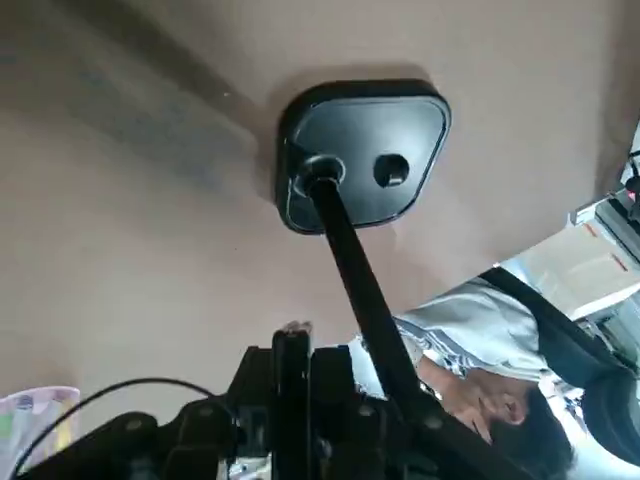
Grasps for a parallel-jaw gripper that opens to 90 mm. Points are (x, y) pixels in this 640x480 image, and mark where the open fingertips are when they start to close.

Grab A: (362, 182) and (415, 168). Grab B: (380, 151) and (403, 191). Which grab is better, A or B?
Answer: B

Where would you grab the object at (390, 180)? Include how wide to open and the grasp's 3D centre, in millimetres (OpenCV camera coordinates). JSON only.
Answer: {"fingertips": [[391, 190], [396, 154]], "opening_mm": 38, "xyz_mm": [54, -54, 293]}

